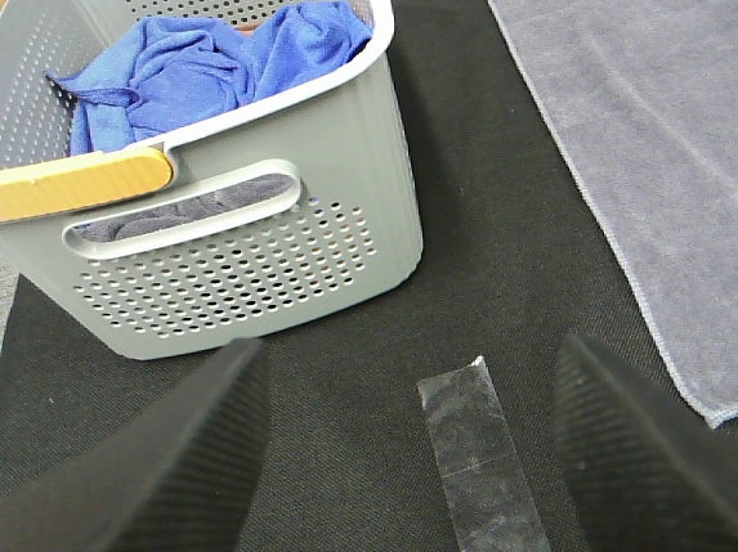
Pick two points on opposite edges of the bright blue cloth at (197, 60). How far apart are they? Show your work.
True span ≈ 22.2 cm
Endpoints: (78, 102), (349, 7)
Span in pixels = √((349 − 78)² + (102 − 7)²) = 287 px
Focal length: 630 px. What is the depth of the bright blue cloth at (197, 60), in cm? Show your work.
Distance = focal length × true span ÷ span in pixels = 630 × 22.2 ÷ 287 = 48.7 cm
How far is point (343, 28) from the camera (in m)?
0.508
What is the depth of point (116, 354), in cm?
43.8
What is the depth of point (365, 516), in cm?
34.3
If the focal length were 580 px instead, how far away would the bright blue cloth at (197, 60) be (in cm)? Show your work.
Distance = focal length × true span ÷ span in pixels = 580 × 22.2 ÷ 287 = 44.9 cm
